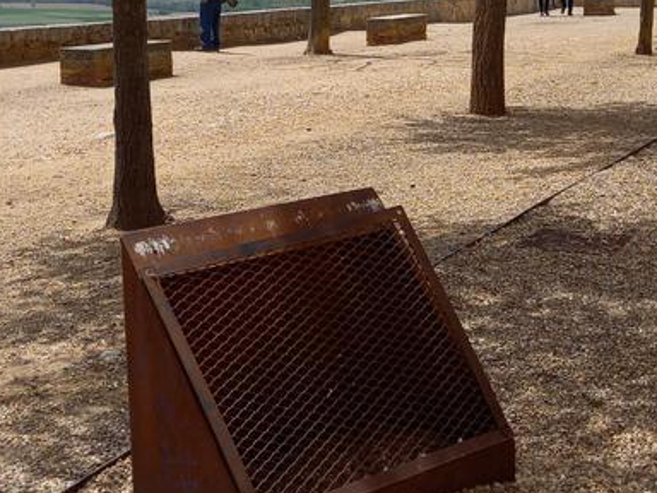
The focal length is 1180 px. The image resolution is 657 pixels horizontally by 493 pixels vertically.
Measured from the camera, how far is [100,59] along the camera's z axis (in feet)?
52.6

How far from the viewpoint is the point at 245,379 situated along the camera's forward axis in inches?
133

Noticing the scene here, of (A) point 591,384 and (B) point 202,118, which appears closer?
(A) point 591,384

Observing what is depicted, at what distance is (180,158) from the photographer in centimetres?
1065

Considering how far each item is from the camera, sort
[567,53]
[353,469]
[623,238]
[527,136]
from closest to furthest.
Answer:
[353,469] → [623,238] → [527,136] → [567,53]

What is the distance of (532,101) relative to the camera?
1330 cm

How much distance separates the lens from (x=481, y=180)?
8.98m

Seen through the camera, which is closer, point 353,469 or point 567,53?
point 353,469

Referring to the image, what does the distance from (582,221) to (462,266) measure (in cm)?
128

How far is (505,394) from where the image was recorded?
15.0ft

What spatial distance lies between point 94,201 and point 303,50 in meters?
12.8

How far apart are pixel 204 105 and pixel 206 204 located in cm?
557

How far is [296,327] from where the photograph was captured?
11.7 feet

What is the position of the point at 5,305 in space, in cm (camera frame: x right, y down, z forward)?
(-168, 31, 623)

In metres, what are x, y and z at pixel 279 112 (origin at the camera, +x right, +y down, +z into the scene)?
(-0.54, -1.50, 13.26)

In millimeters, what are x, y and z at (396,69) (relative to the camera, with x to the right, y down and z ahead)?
(989, -2580, 17242)

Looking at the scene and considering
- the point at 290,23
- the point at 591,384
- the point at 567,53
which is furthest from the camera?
the point at 290,23

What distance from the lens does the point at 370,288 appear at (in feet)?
12.3

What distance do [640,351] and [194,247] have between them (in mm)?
2366

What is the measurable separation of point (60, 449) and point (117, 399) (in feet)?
1.63

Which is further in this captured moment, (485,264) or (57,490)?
(485,264)

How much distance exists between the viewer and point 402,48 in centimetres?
2070

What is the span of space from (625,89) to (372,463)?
1142cm
